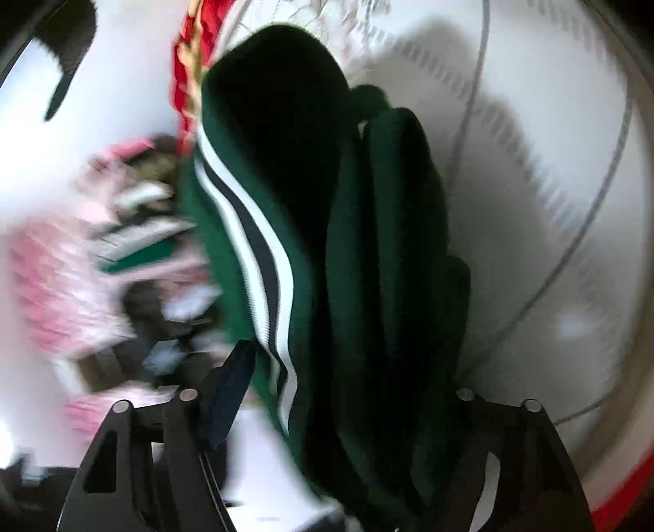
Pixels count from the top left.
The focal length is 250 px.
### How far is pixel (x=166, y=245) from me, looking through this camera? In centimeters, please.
Approximately 164.3 cm.

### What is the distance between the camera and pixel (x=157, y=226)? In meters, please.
It's roughly 1.572 m from the lens.

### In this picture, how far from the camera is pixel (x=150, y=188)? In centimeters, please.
Depth: 146.8 cm.

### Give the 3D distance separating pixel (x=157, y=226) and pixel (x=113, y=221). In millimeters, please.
The distance is about 393 mm.

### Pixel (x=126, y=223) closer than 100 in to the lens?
yes

